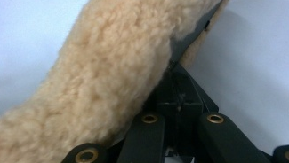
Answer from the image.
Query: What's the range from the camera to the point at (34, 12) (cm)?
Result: ~27.4 cm.
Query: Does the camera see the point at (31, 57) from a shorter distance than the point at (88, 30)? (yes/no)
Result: No.
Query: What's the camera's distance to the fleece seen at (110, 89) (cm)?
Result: ~7.3 cm.
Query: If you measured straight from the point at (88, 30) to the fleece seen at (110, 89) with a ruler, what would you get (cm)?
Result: ~2.3 cm.
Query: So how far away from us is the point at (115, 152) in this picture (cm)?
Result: ~6.7 cm.
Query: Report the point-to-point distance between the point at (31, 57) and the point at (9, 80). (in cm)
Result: ~3.5 cm.
